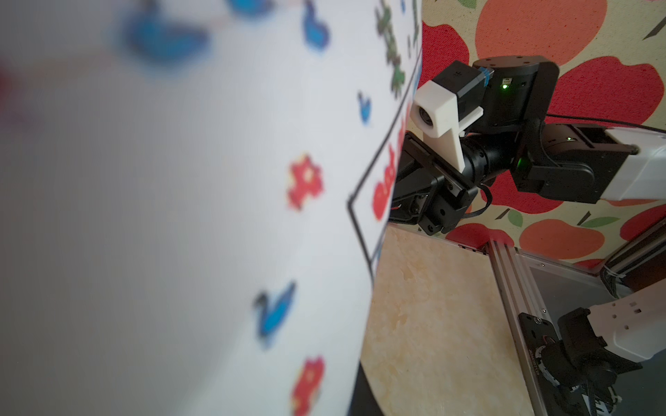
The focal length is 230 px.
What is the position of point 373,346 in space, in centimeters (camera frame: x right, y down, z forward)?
(8.7, 26.0, 45.3)

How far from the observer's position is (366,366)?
1.395 ft

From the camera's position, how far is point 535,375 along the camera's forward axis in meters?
0.45

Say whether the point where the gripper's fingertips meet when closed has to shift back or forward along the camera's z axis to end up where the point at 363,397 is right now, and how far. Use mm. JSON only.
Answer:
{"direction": "back", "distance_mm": 31}

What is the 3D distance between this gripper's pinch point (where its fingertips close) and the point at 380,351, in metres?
0.42

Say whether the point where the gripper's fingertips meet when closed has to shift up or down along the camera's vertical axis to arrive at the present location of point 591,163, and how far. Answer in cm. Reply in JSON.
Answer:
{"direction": "up", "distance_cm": 8.4}

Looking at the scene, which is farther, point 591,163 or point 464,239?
point 464,239

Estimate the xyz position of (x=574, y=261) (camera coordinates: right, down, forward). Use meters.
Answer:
(0.712, 0.156, 0.674)

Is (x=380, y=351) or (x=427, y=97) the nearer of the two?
(x=427, y=97)

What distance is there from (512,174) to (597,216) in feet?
1.98

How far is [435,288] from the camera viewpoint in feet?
1.84

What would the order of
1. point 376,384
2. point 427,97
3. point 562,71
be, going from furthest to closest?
point 562,71, point 376,384, point 427,97

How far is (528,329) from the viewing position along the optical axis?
1.669ft

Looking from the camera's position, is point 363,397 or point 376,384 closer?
point 363,397

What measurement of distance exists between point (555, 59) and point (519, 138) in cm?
37.4

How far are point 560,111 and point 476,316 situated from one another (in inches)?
17.39

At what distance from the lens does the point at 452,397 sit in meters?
0.41

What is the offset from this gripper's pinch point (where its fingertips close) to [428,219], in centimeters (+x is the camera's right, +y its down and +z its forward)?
(9.3, -3.7, 12.3)

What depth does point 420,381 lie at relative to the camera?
42.2 cm

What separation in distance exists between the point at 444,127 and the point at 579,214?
698mm

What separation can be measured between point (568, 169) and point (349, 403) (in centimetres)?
27.1

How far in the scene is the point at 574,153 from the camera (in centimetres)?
20.7

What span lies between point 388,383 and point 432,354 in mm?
110

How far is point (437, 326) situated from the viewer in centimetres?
49.8

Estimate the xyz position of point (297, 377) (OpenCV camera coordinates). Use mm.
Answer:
(-9, 45, 64)

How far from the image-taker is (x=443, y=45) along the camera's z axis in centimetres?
46.4

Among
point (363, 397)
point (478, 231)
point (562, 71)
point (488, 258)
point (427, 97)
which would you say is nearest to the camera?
point (363, 397)
